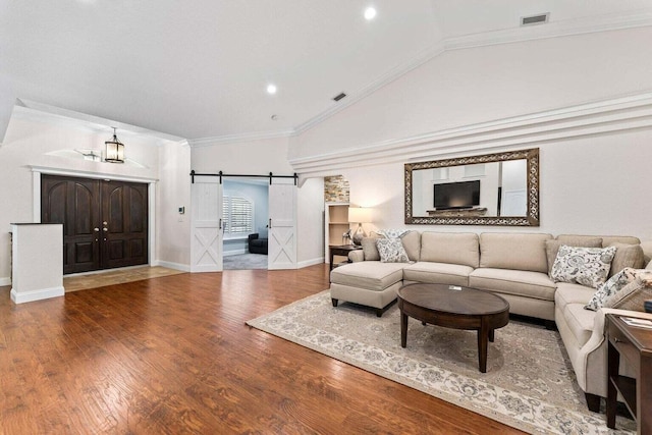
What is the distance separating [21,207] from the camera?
16.8 feet

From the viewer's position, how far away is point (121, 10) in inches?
112

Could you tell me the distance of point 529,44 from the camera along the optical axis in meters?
3.82

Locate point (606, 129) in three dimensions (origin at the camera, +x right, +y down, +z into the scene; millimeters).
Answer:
(3451, -1077, 3385)

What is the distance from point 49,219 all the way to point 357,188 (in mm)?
6176

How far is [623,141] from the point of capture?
333 cm

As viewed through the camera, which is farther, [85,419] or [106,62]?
[106,62]

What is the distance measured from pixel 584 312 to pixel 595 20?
3629 mm

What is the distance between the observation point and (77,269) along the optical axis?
19.4 ft

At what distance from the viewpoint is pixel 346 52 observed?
414 centimetres

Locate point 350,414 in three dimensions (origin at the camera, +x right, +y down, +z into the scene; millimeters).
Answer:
(161, 1265, 1771)

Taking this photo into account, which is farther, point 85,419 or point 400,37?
point 400,37

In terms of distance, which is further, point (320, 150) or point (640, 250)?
point (320, 150)

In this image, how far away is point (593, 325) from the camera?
187cm

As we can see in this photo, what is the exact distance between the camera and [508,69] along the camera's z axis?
3945 millimetres

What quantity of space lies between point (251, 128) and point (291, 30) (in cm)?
293

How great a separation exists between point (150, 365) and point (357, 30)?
176 inches

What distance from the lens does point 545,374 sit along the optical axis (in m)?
2.18

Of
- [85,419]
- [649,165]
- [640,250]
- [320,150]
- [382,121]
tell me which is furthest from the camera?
[320,150]

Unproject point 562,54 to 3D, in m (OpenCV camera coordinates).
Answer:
(3.11, -2.14, 3.61)

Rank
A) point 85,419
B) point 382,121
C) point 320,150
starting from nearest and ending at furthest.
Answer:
point 85,419
point 382,121
point 320,150

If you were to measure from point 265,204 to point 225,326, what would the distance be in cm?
747

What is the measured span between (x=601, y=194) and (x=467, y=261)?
1.77 m
